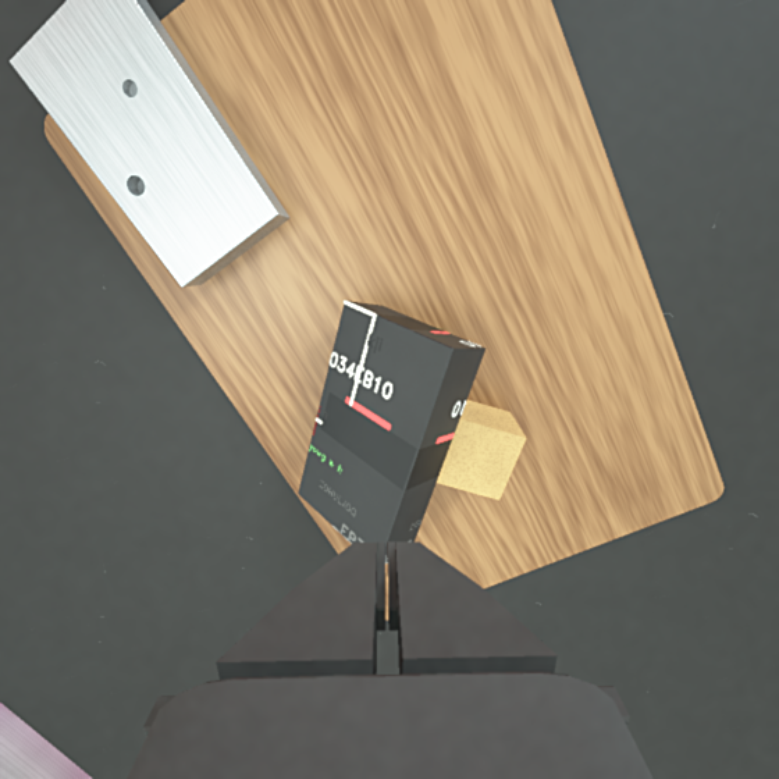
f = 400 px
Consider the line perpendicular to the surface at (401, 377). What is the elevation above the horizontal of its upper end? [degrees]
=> 52 deg
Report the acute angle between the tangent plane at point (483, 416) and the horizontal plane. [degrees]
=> 90 deg
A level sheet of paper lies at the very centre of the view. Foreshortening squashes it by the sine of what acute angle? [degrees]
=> 71 deg
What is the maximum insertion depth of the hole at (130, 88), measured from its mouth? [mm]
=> 5 millimetres
